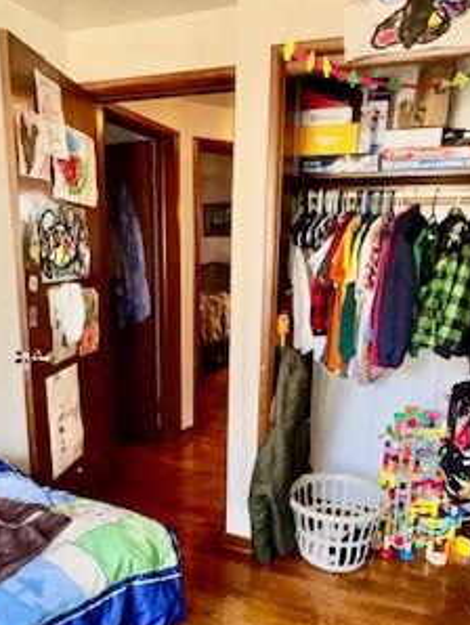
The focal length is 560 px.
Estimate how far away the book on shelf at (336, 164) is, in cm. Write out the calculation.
Endpoints: (301, 168), (379, 162)
True size: about 31.1 cm
Size in the image = sqrt((379 - 301)^2 + (168 - 162)^2) = 78 px
Distance from the camera = focal length * true size / size in the image = 560 * 31.1 / 78 = 223.3 cm
